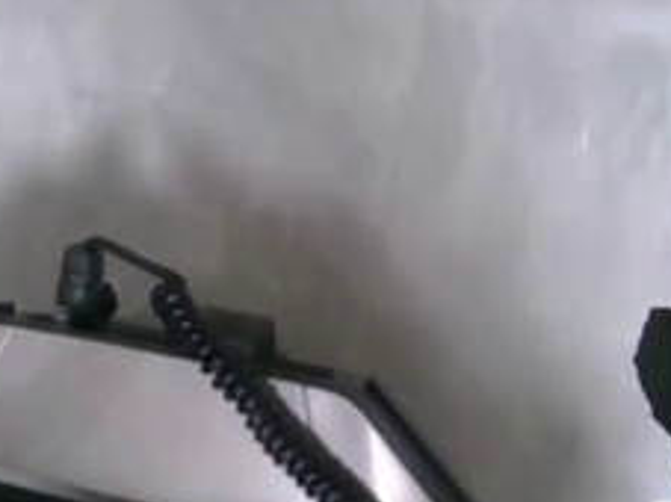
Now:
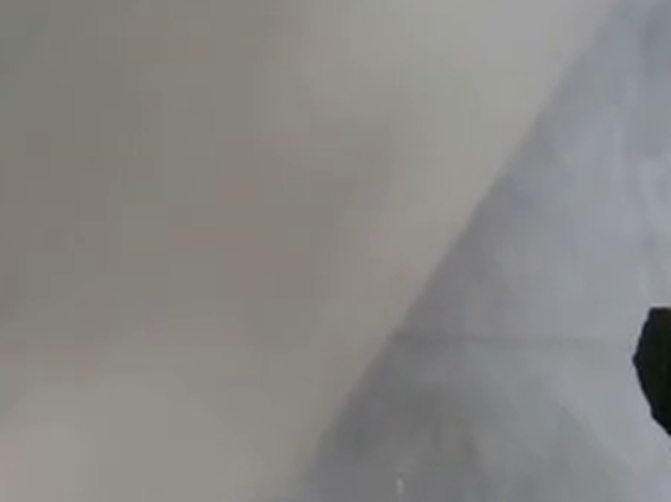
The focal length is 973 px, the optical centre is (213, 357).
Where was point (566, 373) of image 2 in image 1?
out of view
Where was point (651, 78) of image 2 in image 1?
out of view
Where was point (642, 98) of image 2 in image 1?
out of view
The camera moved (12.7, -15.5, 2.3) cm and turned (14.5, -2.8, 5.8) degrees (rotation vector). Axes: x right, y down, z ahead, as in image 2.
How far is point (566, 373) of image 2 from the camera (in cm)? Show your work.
Same point in image 1: out of view, so can't triangulate
Estimated depth: about 64.6 cm
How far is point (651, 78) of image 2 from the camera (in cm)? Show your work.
Same point in image 1: out of view, so can't triangulate
Estimated depth: about 63.6 cm
